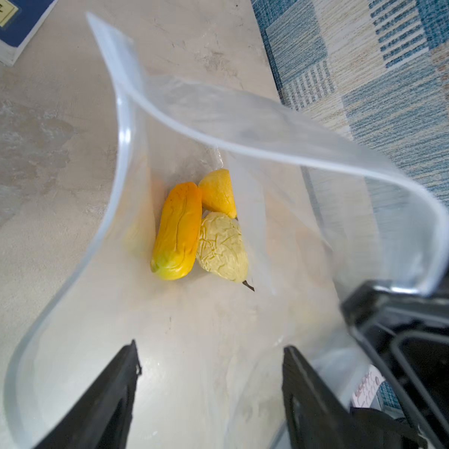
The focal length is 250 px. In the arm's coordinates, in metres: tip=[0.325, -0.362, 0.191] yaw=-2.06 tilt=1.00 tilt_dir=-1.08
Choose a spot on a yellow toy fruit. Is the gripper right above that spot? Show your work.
Yellow toy fruit: pixel (177, 237)
Spot straight below the gripper: (73, 329)
Gap right in the image ≈ 0.070 m
Gap up in the image ≈ 0.078 m
Image right, in the arm's axes = (cos(yaw), sin(yaw)) = (cos(-2.06), sin(-2.06)) = (-0.470, -0.883)
Image up, in the arm's axes = (-sin(yaw), cos(yaw)) = (0.883, -0.470)
Move = gap right × image right + gap up × image up = 0.070 × (-0.470, -0.883) + 0.078 × (0.883, -0.470) = (0.036, -0.098) m
Target = tip + move = (0.325, -0.362) + (0.036, -0.098) = (0.361, -0.460) m
Length of the move = √(0.036² + (-0.098)²) = 0.104 m
Lined up (within 0.02 m)? 0.104 ≥ 0.02, so no
